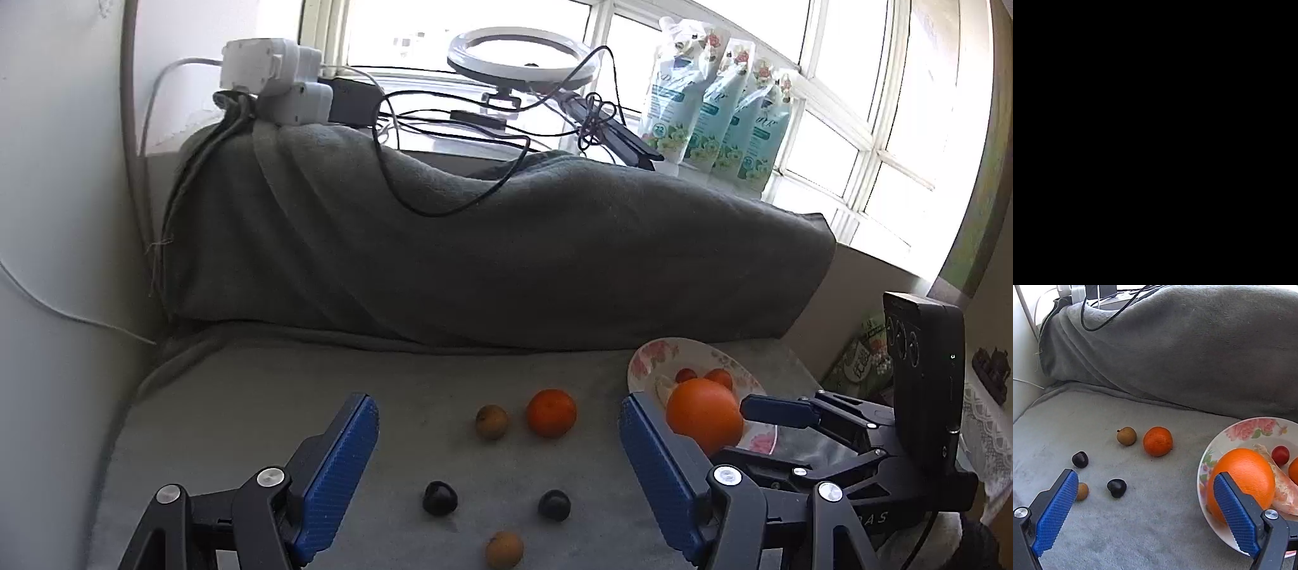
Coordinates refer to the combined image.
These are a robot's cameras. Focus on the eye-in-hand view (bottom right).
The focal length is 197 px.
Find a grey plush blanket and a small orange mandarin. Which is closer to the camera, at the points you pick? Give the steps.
Grey plush blanket: pixel (1143, 553), depth ≈ 17.3 cm
Small orange mandarin: pixel (1158, 440), depth ≈ 25.2 cm
Depths: 17.3 < 25.2
Closer: grey plush blanket
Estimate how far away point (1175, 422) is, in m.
0.309
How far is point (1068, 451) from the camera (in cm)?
31.5
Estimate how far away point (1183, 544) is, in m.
0.172
